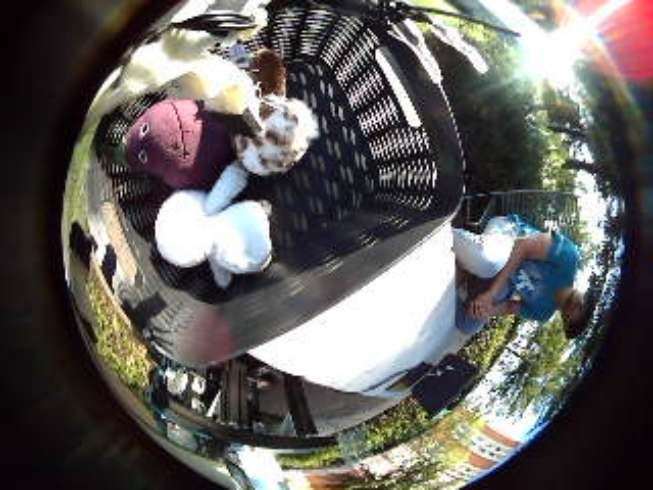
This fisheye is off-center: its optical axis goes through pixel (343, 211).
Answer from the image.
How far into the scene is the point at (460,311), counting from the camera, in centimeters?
Roughly 68.7 centimeters.

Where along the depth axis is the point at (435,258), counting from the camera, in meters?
Roughly 0.373 meters.

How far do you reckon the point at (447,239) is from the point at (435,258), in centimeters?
Roughly 7.1 centimeters.

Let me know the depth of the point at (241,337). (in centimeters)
Roughly 9.1 centimeters.

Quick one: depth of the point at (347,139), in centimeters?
Roughly 21.0 centimeters.

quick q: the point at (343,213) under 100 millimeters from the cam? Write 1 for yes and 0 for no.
0

